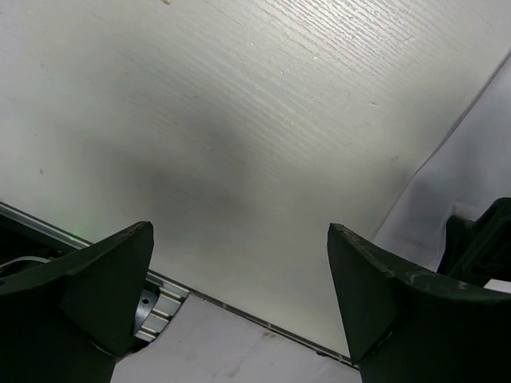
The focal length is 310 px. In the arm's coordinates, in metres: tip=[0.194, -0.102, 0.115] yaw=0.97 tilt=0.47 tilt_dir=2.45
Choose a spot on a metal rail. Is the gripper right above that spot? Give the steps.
Metal rail: pixel (160, 307)
Where the gripper would land: (237, 160)
Offset right in the image ~ -0.081 m
Offset up in the image ~ -0.157 m
Image right, in the arm's axes = (cos(yaw), sin(yaw)) = (cos(0.97), sin(0.97)) = (0.565, 0.825)
Image up, in the arm's axes = (-sin(yaw), cos(yaw)) = (-0.825, 0.565)
Move = offset right * image right + offset up * image up = -0.081 * (0.565, 0.825) + (-0.157) * (-0.825, 0.565) = (0.084, -0.156) m
Goal = tip + move = (0.194, -0.102) + (0.084, -0.156) = (0.278, -0.258) m
Length of the move = sqrt(0.084**2 + (-0.156)**2) = 0.177 m
Lined up (within 0.02 m)? 0.177 >= 0.02, so no
